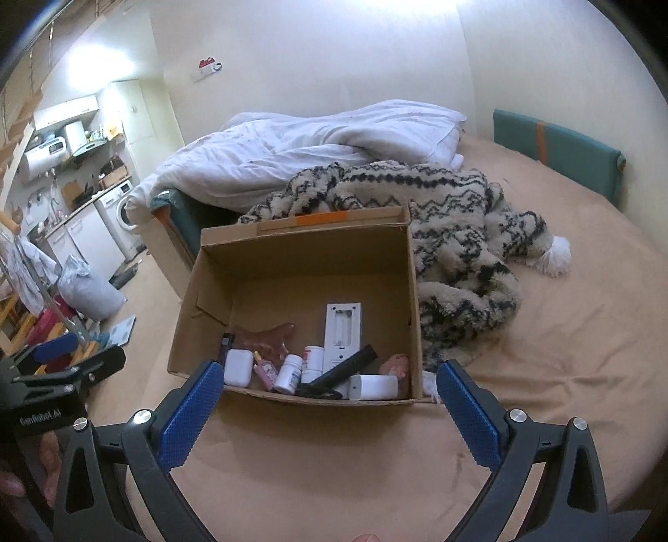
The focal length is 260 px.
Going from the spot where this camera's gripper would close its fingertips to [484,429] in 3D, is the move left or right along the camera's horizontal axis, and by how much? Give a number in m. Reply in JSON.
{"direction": "right", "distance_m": 0.047}

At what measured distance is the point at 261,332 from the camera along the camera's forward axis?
0.36m

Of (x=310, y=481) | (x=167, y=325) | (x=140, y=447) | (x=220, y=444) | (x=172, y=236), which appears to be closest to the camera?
(x=140, y=447)

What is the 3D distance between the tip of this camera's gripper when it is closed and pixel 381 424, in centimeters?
17.7

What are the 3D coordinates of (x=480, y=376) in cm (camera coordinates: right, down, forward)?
(17.9, 10.6, 26.1)

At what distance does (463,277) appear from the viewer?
0.32 metres

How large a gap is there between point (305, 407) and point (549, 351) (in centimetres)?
33.0

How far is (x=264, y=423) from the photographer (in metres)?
0.28

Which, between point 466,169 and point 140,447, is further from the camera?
point 466,169

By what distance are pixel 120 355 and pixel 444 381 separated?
20.6cm

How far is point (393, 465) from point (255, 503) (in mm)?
157

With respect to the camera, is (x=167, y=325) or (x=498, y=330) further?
(x=167, y=325)

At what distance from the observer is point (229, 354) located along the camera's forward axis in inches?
13.27

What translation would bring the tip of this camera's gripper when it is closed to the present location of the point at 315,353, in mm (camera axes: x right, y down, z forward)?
(-21, 42, 179)

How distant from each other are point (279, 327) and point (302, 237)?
0.434 feet

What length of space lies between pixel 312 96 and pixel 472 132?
3.817 feet

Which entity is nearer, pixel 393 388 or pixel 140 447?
pixel 140 447

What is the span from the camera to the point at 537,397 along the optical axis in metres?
0.21

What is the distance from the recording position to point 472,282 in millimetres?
300

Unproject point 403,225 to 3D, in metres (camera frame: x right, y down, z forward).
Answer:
(0.078, -0.070, 0.266)

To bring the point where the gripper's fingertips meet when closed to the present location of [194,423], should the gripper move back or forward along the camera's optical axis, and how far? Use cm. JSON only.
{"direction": "back", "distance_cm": 5.4}

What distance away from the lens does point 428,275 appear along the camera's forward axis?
34.6cm

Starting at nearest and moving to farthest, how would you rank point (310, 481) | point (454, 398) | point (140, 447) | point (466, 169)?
point (140, 447) < point (454, 398) < point (310, 481) < point (466, 169)

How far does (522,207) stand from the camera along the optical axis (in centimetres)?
54.6

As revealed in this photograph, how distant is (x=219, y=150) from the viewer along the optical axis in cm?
68.4

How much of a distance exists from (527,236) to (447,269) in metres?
0.20

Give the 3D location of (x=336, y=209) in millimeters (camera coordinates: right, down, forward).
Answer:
(9, -163, 504)
